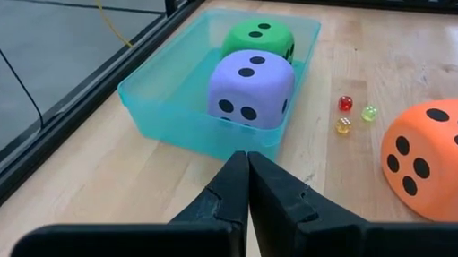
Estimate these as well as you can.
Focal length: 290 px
Q: To come in line with the stationary gripper, must the green die at column 259, row 34 move to the left? True or false?
A: true
Q: State whether the translucent teal tray at column 161, row 90 appears to the left or right of the gripper in the photo.
A: left
Q: Find the orange die at column 443, row 141 in the image. Is the green die at column 259, row 34 to the right or left of it?
A: left
Q: Quick one: is the orange die at column 443, row 141 closer to the lens than the translucent teal tray at column 161, row 90, or farther?
A: closer
Q: Which way does the green die at column 259, row 34 need to move relative to the camera to reach the orange die at column 443, row 141, farther or closer?
A: closer
Q: With respect to the orange die at column 443, row 141, does the translucent teal tray at column 161, row 90 appear down or up in the frame?
A: up
Q: Picture-wise, does getting the orange die at column 443, row 141 to the green die at column 259, row 34 require moving it down or up?
A: up
